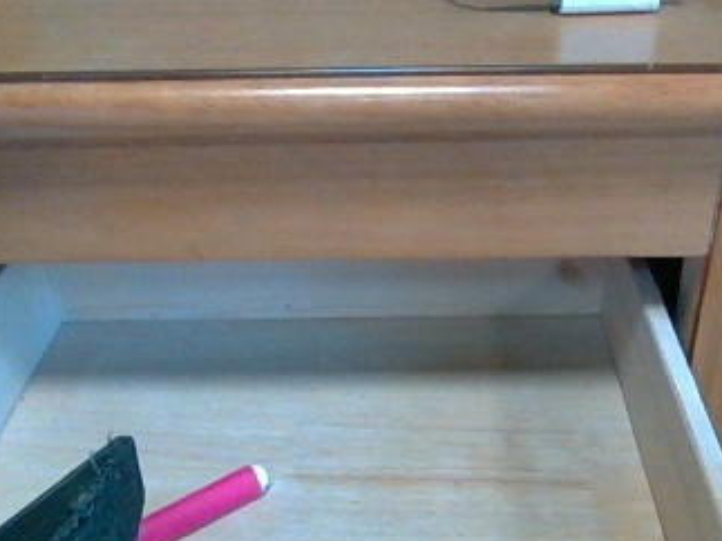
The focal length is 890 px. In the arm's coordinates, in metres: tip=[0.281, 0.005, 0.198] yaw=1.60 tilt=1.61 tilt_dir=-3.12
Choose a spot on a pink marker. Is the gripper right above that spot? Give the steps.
Pink marker: at (200, 510)
Going straight down, the gripper lands: below the image
Gap right in the image: about -0.116 m
Gap up in the image: about 0.223 m
Image right, in the arm's axes = (cos(yaw), sin(yaw)) = (cos(1.60), sin(1.60)) = (-0.029, 1.000)
Image up, in the arm's axes = (-sin(yaw), cos(yaw)) = (-1.000, -0.029)
Move = gap right * image right + gap up * image up = -0.116 * (-0.029, 1.000) + 0.223 * (-1.000, -0.029) = (-0.220, -0.122) m
New position = tip + move = (0.281, 0.005) + (-0.220, -0.122) = (0.061, -0.117) m
Length of the move = sqrt((-0.220)^2 + (-0.122)^2) = 0.252 m
Lined up (within 0.02 m)? 0.252 >= 0.02, so no
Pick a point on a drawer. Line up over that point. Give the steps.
Drawer: at (687, 430)
Going straight down, the gripper lands: below the image
Gap right in the image: about 0.096 m
Gap up in the image: about 0.212 m
Image right, in the arm's axes = (cos(yaw), sin(yaw)) = (cos(1.60), sin(1.60)) = (-0.029, 1.000)
Image up, in the arm's axes = (-sin(yaw), cos(yaw)) = (-1.000, -0.029)
Move = gap right * image right + gap up * image up = 0.096 * (-0.029, 1.000) + 0.212 * (-1.000, -0.029) = (-0.215, 0.090) m
New position = tip + move = (0.281, 0.005) + (-0.215, 0.090) = (0.066, 0.095) m
Length of the move = sqrt((-0.215)^2 + 0.090^2) = 0.233 m
Lined up before moving (within 0.02 m)? 0.233 >= 0.02, so no
